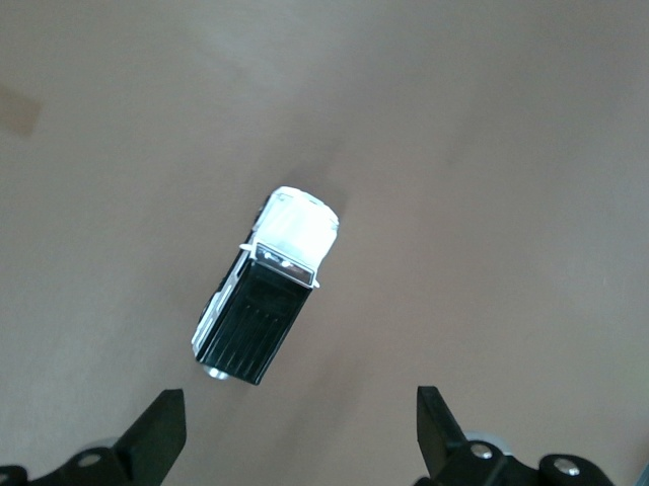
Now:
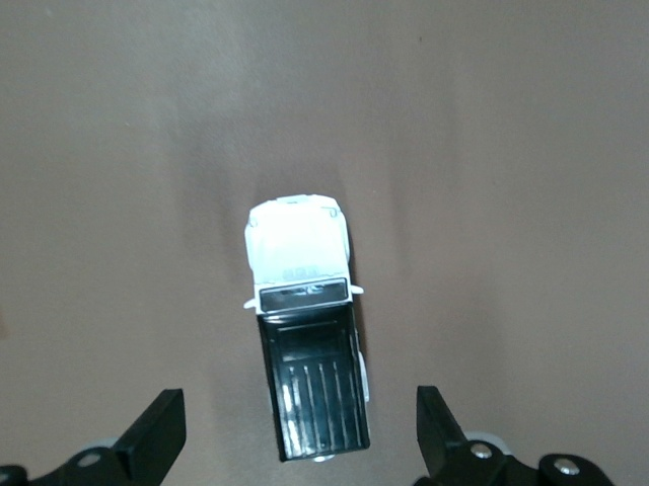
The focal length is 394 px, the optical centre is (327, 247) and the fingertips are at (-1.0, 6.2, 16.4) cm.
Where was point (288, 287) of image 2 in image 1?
[276, 252]
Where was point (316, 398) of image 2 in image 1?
[248, 333]
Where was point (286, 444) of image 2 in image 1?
[207, 350]
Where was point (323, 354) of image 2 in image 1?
[274, 310]
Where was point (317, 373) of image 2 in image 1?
[261, 318]
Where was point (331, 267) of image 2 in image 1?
[309, 259]
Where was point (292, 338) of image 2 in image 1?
[261, 287]
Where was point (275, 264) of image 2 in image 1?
[277, 233]
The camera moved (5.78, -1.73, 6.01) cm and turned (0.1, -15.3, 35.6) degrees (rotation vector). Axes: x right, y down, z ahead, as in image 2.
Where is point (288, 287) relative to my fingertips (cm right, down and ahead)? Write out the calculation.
Same point in image 1: (276, 252)
Lens distortion: small
Without the rotation = (276, 252) rotated by (-0.1, 15.3, -35.6) degrees = (388, 250)
Disparity in x = 388 - 288 = 100 px
Pixels from centre = 388 - 327 = 61 px
Depth = (focal length * move right - pixels from centre * move ahead) / disparity = (394 * 5.78 - 61 * 6.01) / 100 = (2277.32 - 366.61) / 100 = 1910.71 / 100 = 19.1 cm
Right of the camera = (x - centre x) * depth / focal length = (288 - 327) * 19.1 / 394 = -1.9 cm
Down from the camera = (y - centre y) * depth / focal length = (287 - 247) * 19.1 / 394 = 1.9 cm
Offset = (right, down, depth) - fingertips = (-1.9, 1.9, 19.1) - (-1.0, 6.2, 16.4) = (-0.9, -4.3, 2.7) cm
If I closed now, would that point be between the fingertips? no
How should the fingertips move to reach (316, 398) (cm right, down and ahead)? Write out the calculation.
Same point in image 1: (248, 333)
Lens distortion: small
Without the rotation = (248, 333) rotated by (-0.1, 15.3, -35.6) degrees = (413, 332)
Disparity in x = 413 - 316 = 97 px
Pixels from centre = 413 - 327 = 86 px
Depth = (focal length * move right - pixels from centre * move ahead) / disparity = (394 * 5.78 - 86 * 6.01) / 97 = (2277.32 - 516.86) / 97 = 1760.46 / 97 = 18.1 cm
Right of the camera = (x - centre x) * depth / focal length = (316 - 327) * 18.1 / 394 = -0.5 cm
Down from the camera = (y - centre y) * depth / focal length = (398 - 247) * 18.1 / 394 = 6.9 cm
Offset = (right, down, depth) - fingertips = (-0.5, 6.9, 18.1) - (-1.0, 6.2, 16.4) = (0.5, 0.7, 1.7) cm
If I closed now, would that point be between the fingertips? no
